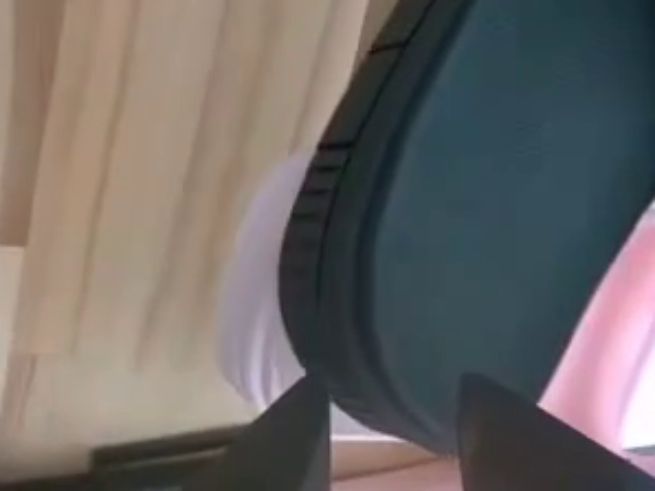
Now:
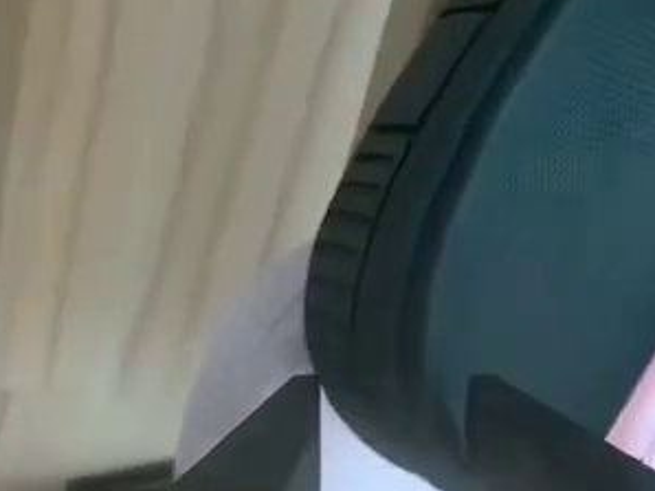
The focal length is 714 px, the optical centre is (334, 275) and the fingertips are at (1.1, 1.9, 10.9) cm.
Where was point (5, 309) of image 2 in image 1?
[38, 277]
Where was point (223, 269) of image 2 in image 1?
[231, 248]
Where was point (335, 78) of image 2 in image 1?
[329, 66]
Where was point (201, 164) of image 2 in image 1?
[211, 147]
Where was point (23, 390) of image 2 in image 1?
[50, 356]
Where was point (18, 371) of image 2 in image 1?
[47, 336]
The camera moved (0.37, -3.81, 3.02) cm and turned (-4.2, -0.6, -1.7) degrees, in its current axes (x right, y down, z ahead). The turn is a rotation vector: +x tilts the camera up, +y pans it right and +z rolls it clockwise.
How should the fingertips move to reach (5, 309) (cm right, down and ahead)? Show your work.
In image 1: (38, 277)
Lens distortion: small
With the camera's turn undone = (38, 277) rotated by (4.2, 0.6, 1.7) degrees = (47, 216)
Disparity in y = 216 - 309 = -93 px
Pixels from centre = 216 - 275 = -59 px
Depth = (focal length · move down - pixels from centre · move ahead) / disparity = (714 · (-3.81) - (-59) · 3.02) / (-93) = (-2720.34 - (-178.18)) / (-93) = -2542.16 / (-93) = 27.3 cm
Right of the camera = (x - centre x) · depth / focal length = (5 - 334) · 27.3 / 714 = -12.6 cm
Down from the camera = (y - centre y) · depth / focal length = (309 - 275) · 27.3 / 714 = 1.3 cm
From the fingertips = (right, down, depth) - fingertips = (-12.6, 1.3, 27.3) - (1.1, 1.9, 10.9) = (-13.7, -0.6, 16.4) cm
Would closing now pinch that exact spot? no
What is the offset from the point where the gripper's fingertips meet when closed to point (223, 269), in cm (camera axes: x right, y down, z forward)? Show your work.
In image 1: (231, 248)
Lens distortion: small
With the camera's turn undone = (231, 248) rotated by (4.2, 0.6, 1.7) degrees = (240, 192)
Disparity in y = 192 - 269 = -77 px
Pixels from centre = 192 - 275 = -83 px
Depth = (focal length · move down - pixels from centre · move ahead) / disparity = (714 · (-3.81) - (-83) · 3.02) / (-77) = (-2720.34 - (-250.66)) / (-77) = -2469.68 / (-77) = 32.1 cm
Right of the camera = (x - centre x) · depth / focal length = (223 - 334) · 32.1 / 714 = -5.0 cm
Down from the camera = (y - centre y) · depth / focal length = (269 - 275) · 32.1 / 714 = -0.3 cm
From the fingertips = (right, down, depth) - fingertips = (-5.0, -0.3, 32.1) - (1.1, 1.9, 10.9) = (-6.1, -2.2, 21.2) cm
Would closing now pinch that exact spot? no
